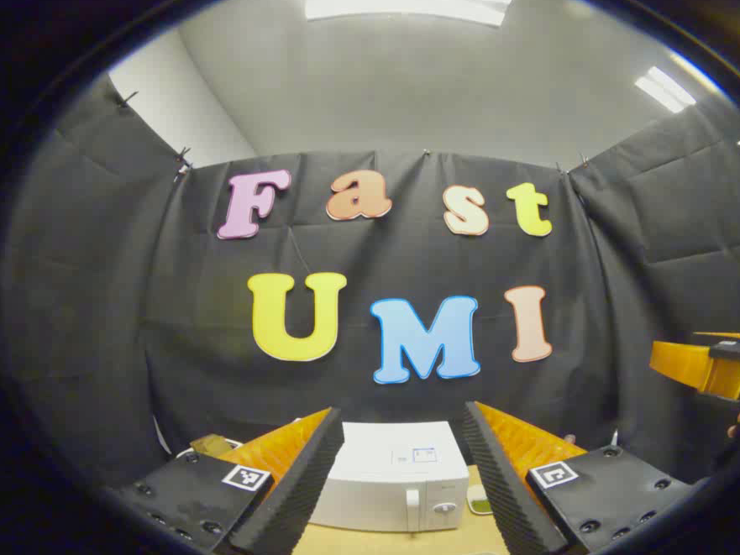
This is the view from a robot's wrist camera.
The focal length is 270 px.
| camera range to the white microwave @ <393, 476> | 38 centimetres |
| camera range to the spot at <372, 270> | 97 centimetres |
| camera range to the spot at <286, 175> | 113 centimetres |
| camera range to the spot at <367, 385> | 83 centimetres |
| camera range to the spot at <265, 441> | 10 centimetres |
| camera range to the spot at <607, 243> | 83 centimetres |
